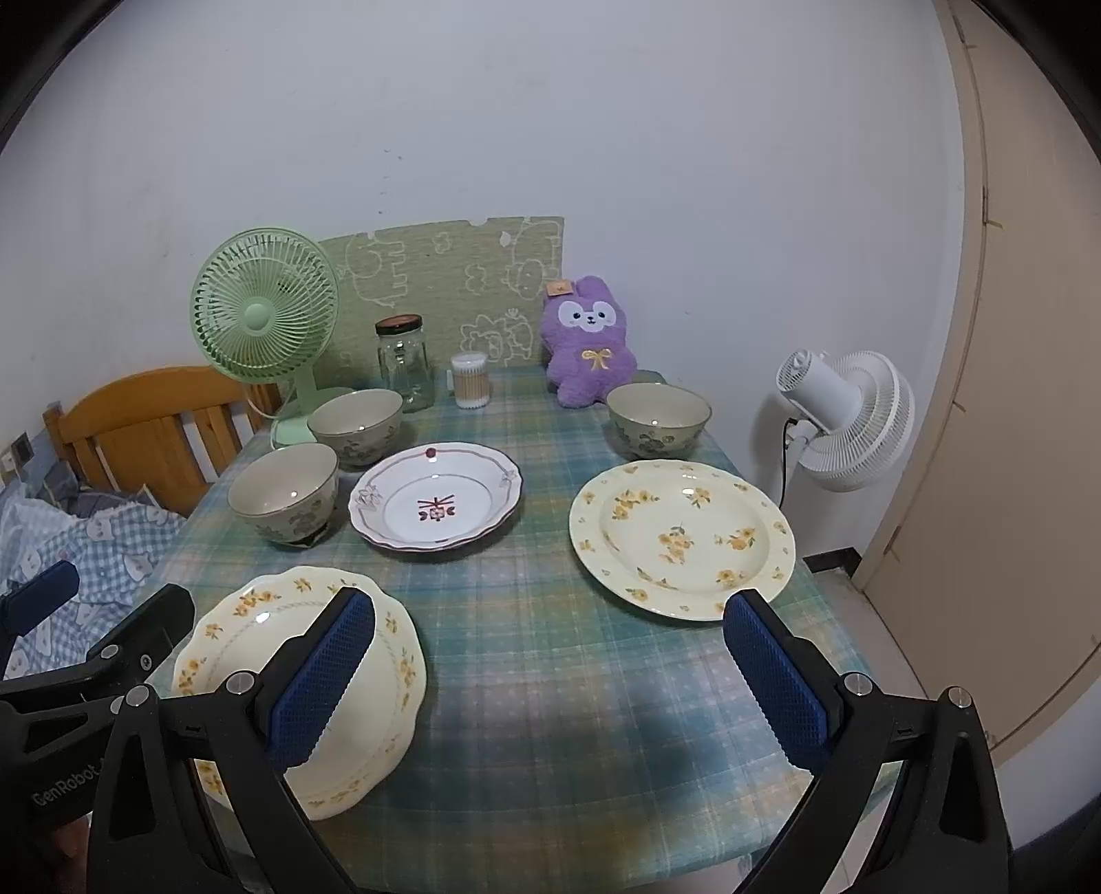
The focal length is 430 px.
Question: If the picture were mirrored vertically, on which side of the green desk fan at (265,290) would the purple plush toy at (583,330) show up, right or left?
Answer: right

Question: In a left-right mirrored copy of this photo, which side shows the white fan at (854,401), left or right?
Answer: left

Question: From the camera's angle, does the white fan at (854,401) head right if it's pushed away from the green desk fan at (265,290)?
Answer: yes

